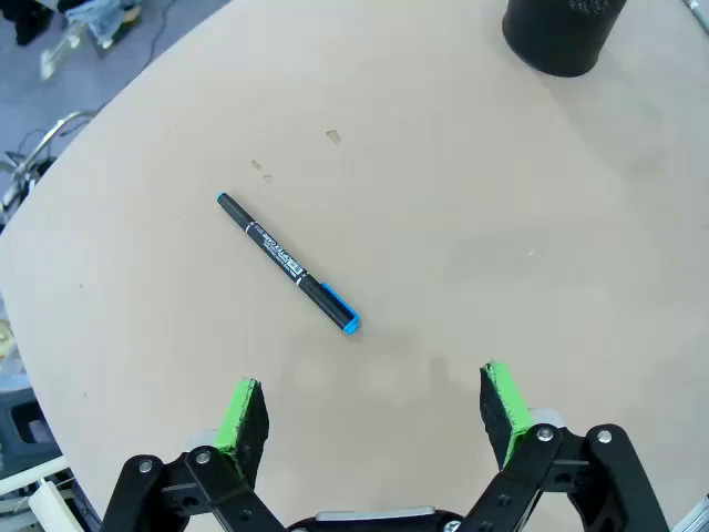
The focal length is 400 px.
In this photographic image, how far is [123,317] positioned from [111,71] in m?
1.806

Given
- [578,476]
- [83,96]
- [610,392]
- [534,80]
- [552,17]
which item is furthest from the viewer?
[83,96]

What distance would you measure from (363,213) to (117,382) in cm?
23.5

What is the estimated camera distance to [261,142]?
0.909ft

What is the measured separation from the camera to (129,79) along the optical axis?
143.4cm

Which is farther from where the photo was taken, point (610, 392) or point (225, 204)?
point (225, 204)

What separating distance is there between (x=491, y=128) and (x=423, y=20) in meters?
0.107

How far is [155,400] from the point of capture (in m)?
0.270

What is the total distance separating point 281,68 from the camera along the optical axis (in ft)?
0.927

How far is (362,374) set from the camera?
0.809ft

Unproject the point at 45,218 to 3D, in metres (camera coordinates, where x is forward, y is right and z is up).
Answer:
(0.312, -0.304, 0.052)

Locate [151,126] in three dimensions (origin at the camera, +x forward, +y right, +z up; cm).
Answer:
(29.8, -17.3, 12.4)

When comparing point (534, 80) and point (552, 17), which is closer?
point (552, 17)

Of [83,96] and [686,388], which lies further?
[83,96]

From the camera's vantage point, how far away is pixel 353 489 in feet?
0.783

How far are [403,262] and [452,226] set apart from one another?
0.038 meters

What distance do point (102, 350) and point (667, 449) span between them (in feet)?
1.452

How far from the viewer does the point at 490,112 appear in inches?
9.90

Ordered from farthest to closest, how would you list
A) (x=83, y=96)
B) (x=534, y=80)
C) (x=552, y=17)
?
(x=83, y=96) → (x=534, y=80) → (x=552, y=17)

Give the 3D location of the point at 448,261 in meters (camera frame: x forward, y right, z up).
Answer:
(0.246, 0.058, 0.007)

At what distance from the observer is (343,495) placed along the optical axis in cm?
23.9

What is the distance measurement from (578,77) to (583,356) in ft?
0.661

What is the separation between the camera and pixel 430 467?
232 millimetres
